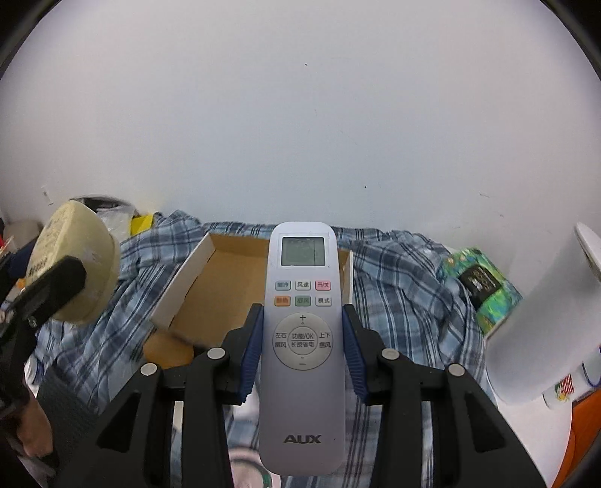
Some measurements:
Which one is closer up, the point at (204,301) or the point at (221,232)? the point at (204,301)
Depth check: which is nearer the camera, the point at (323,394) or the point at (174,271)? the point at (323,394)
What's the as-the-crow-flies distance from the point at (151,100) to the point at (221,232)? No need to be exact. about 12 in
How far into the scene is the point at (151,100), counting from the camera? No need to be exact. about 11 in
